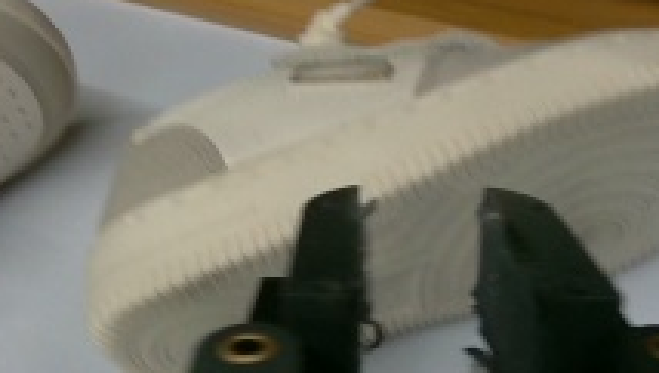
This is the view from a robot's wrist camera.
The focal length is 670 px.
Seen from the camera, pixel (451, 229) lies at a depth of 14.6 centimetres.
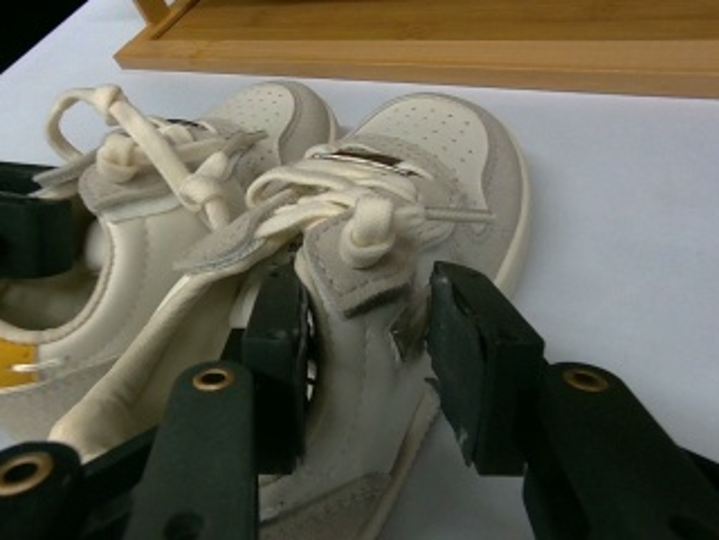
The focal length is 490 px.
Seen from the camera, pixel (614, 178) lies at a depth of 16.9 centimetres.
